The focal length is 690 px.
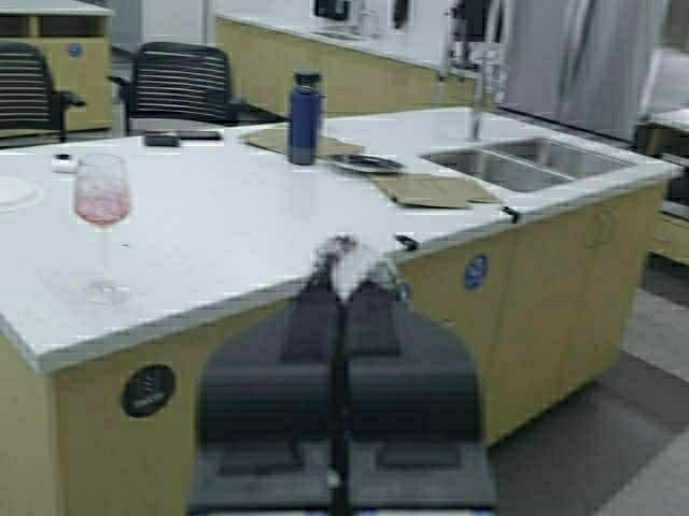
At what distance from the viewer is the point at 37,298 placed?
1.037 m

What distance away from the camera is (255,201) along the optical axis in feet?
4.953

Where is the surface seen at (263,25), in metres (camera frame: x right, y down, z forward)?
(-0.766, -1.548, 4.939)

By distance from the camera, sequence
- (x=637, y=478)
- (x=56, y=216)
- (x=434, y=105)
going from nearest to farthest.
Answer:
(x=56, y=216) → (x=637, y=478) → (x=434, y=105)

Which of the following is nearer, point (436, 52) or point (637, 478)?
point (637, 478)

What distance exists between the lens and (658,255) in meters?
3.807

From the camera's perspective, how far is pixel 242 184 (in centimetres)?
160.5

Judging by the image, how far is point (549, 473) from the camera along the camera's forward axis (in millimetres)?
2080

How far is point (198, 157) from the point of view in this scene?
1.750 m

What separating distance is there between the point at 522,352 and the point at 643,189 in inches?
26.94

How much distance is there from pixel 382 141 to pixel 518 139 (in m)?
0.546

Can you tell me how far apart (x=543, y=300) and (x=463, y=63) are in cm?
242.7

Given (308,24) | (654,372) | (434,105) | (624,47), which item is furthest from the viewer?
(308,24)

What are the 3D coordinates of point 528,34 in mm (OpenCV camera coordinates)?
(827, -1086, 3623)

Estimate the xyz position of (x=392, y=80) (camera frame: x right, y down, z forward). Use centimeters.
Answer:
(13.9, -102.6, 439.5)

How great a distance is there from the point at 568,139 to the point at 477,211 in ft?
3.315

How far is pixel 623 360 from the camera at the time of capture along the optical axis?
108.23 inches

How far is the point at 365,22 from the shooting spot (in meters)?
4.966

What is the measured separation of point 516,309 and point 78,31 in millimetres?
3543

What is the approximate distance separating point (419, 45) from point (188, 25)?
2.068m

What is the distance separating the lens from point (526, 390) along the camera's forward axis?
84.36 inches

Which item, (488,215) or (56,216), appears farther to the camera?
(488,215)

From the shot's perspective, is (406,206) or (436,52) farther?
(436,52)
